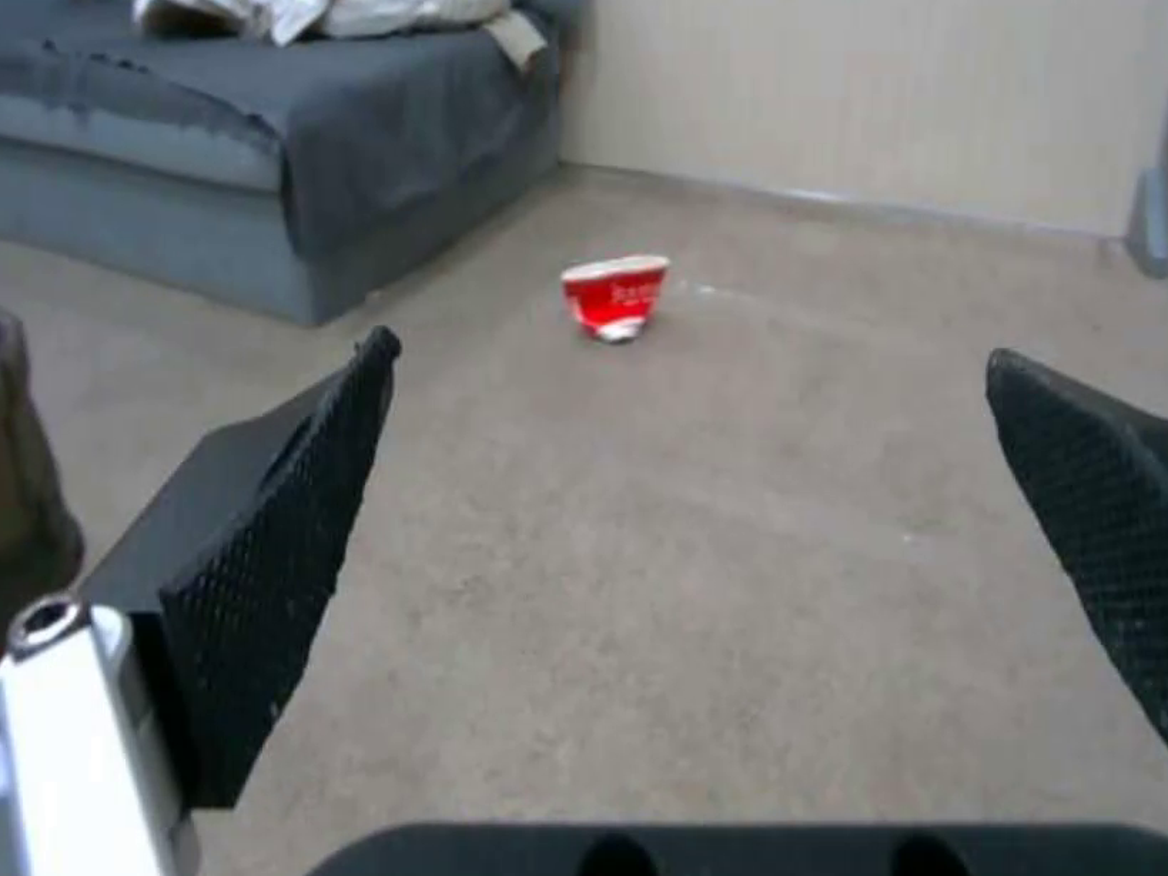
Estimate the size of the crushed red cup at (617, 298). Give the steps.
Physical size ≈ 13.3 cm
Endpoints: (566, 298), (656, 298)
Size in the image = 656 - 566 = 90 px
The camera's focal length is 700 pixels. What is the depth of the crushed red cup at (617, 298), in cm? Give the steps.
Distance from the camera = focal length · physical size / size in the image = 700 · 13.3 / 90 = 103.4 cm
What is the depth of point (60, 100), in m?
1.122
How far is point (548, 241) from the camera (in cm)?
130.6
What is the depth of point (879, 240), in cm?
127.5
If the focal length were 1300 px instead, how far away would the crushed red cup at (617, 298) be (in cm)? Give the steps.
Distance from the camera = focal length · physical size / size in the image = 1300 · 13.3 / 90 = 192.1 cm
